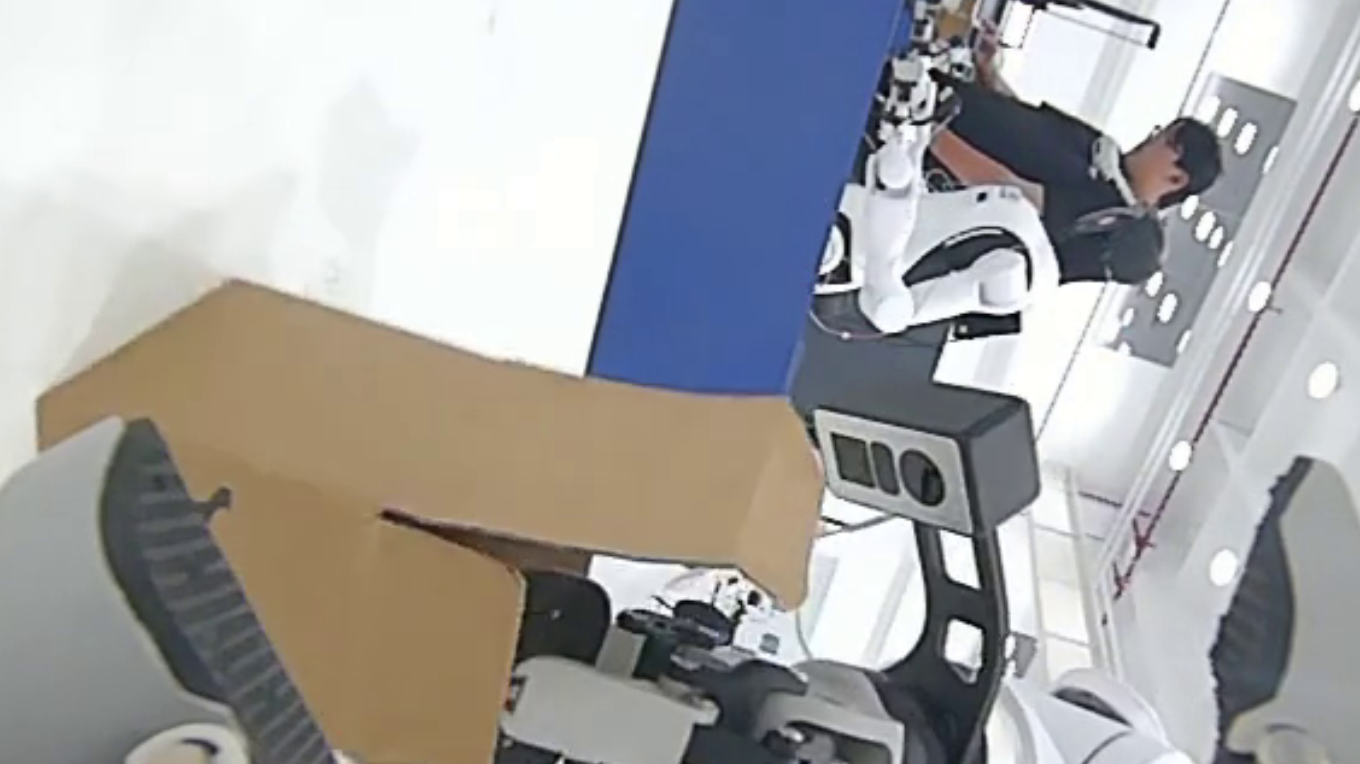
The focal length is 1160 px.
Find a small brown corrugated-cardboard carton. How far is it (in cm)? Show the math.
Location: (396, 471)
Endpoints: (364, 763), (454, 348)
Span in pixels = sqrt((454 - 364)^2 + (763 - 348)^2) = 425 px
Physical span: about 10.3 cm
Distance from the camera = focal length * physical span / span in pixels = 1160 * 10.3 / 425 = 28.1 cm
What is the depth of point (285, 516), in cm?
25.2
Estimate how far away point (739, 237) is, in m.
1.17
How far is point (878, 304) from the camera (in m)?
2.57
